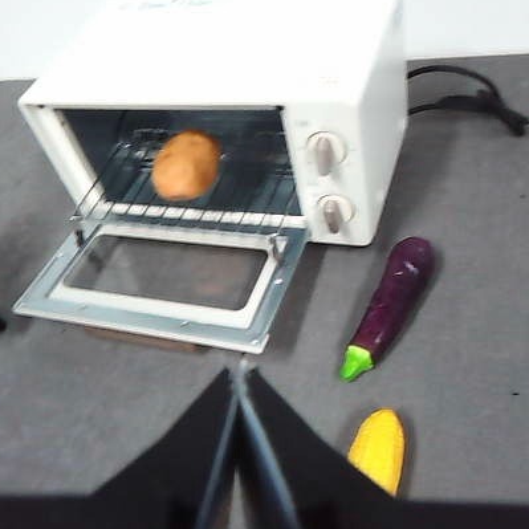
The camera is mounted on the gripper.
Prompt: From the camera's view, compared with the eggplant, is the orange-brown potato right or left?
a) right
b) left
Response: b) left

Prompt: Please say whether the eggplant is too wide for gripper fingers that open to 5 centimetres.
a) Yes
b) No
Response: b) No

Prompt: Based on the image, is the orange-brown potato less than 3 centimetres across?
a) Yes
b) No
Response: b) No

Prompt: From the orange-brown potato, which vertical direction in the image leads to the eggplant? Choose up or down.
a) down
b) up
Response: a) down

